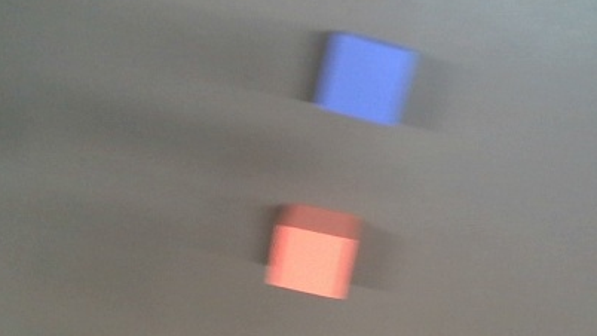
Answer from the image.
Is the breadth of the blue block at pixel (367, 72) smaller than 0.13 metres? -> Yes.
